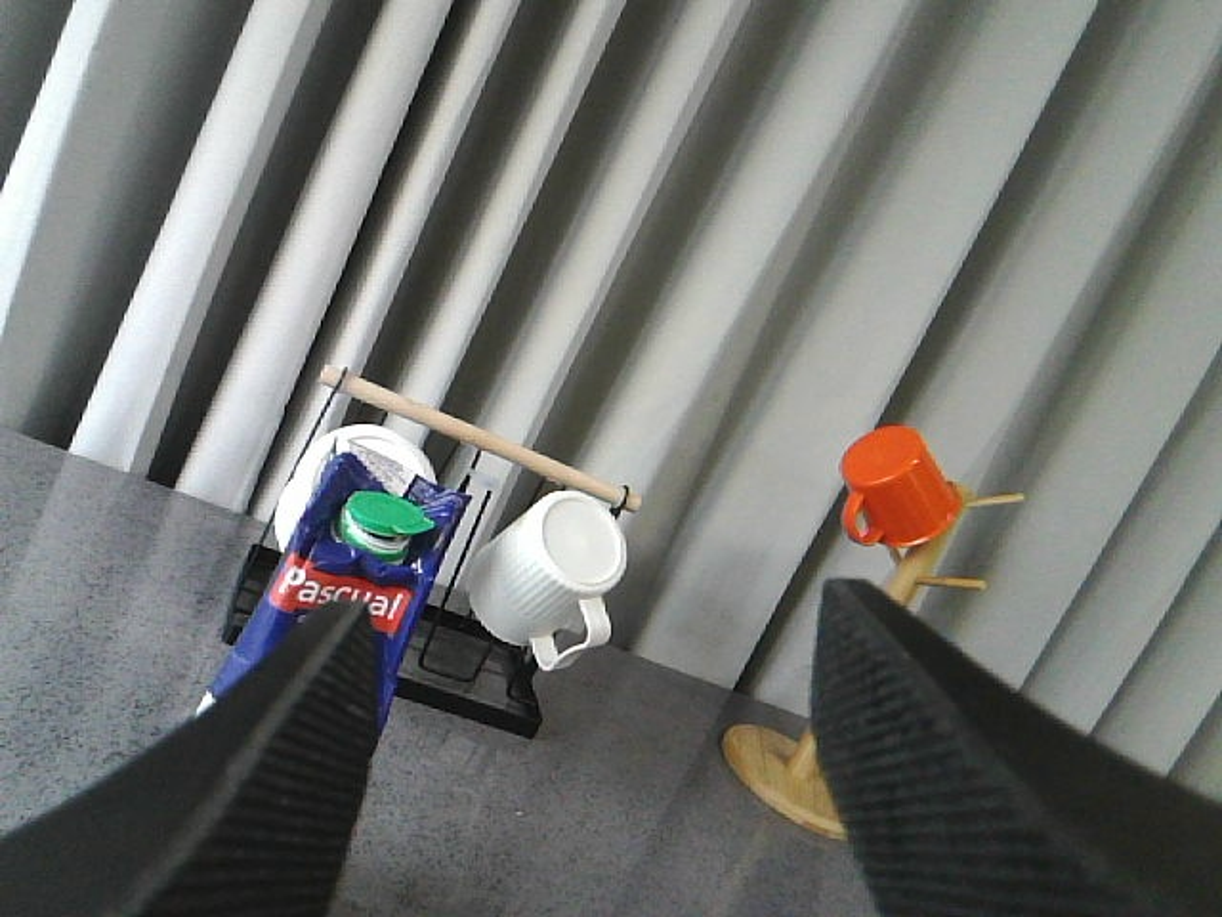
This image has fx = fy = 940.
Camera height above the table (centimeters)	32.6
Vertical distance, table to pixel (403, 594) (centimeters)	17.1
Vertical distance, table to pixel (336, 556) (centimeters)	17.7
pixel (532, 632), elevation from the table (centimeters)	6.7
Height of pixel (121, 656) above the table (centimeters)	0.0
